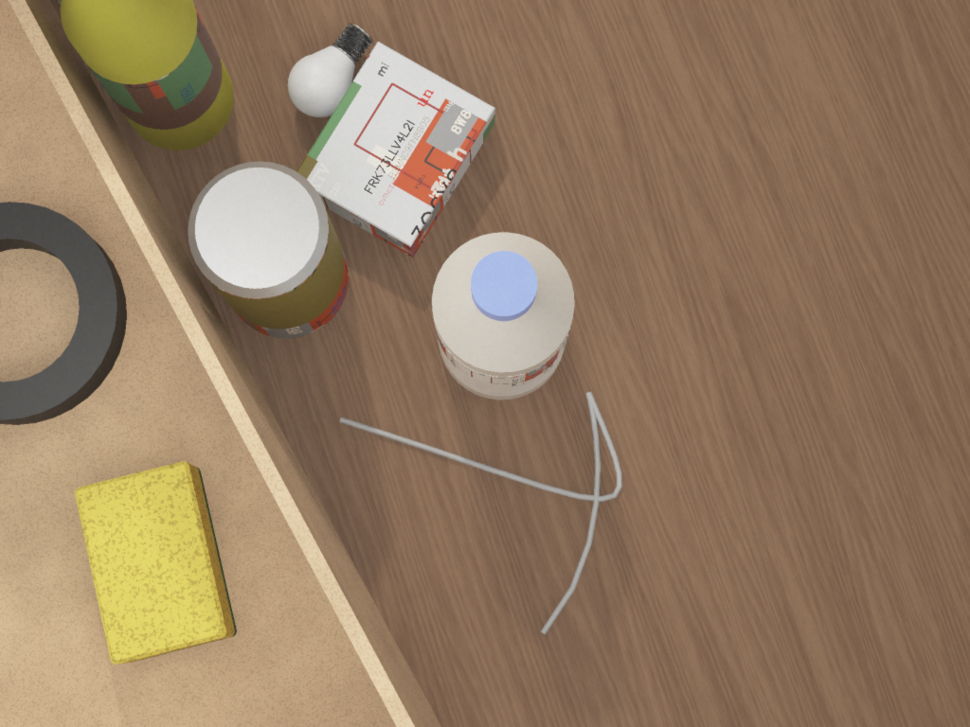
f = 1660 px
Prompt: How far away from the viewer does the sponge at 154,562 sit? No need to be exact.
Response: Close to 33in.

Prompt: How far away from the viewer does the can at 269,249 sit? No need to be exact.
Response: Close to 31in.

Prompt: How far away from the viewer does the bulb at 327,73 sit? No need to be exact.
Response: Close to 35in.

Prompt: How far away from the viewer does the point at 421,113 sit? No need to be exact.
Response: Close to 35in.

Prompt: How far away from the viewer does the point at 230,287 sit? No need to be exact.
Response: Close to 30in.

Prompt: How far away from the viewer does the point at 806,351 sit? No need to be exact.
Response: Close to 35in.

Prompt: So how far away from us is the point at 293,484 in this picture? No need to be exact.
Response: I'd say 30in.

